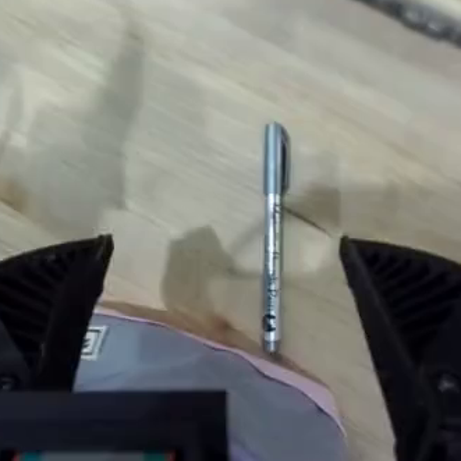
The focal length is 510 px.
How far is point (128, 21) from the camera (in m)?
0.353
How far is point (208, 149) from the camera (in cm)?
33.5
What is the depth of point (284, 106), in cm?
32.8
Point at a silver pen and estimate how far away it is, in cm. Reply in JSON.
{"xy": [273, 231], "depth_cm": 31.8}
